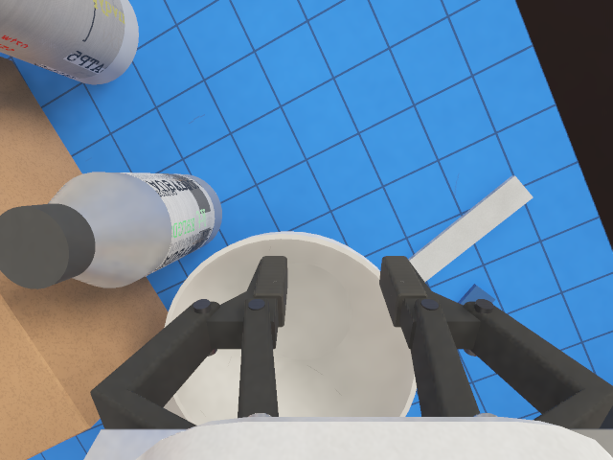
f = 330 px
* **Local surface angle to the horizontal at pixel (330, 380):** 53 deg
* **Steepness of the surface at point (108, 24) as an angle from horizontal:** 90 deg
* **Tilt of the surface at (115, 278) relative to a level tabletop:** 60 deg
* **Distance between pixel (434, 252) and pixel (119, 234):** 18.5 centimeters
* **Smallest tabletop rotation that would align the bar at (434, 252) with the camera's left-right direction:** 42 deg
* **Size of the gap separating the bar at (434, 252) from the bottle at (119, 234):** 13.1 centimeters
